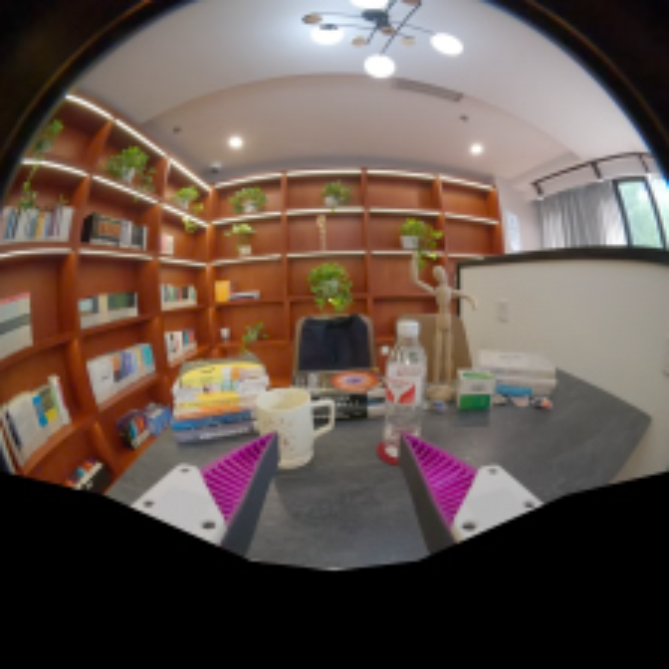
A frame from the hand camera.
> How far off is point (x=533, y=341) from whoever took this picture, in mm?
Around 826 mm
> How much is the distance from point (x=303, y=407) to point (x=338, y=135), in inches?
Around 93.2 in
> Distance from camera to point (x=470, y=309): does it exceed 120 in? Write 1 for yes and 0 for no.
0
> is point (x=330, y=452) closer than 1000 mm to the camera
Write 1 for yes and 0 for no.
1
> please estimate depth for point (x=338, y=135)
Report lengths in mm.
Around 1825 mm
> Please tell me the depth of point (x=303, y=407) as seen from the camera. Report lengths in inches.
Around 14.5 in
